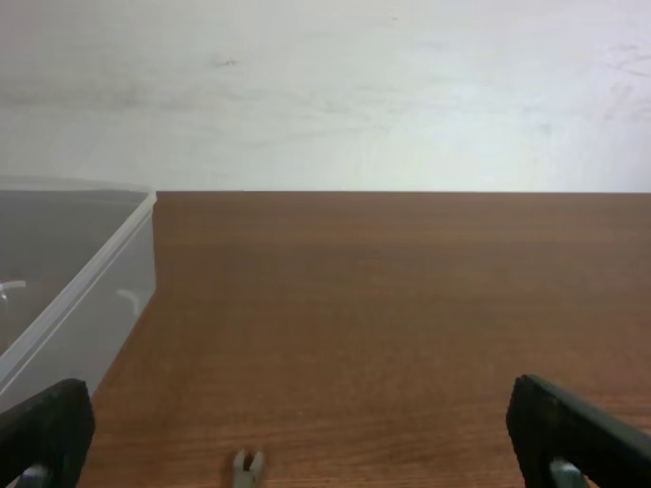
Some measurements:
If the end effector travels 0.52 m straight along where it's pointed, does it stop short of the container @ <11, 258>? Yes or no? No
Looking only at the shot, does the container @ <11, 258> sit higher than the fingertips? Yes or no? Yes
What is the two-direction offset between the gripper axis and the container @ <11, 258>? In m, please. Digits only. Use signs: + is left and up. 0.279, -0.123
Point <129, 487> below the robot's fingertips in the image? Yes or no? Yes
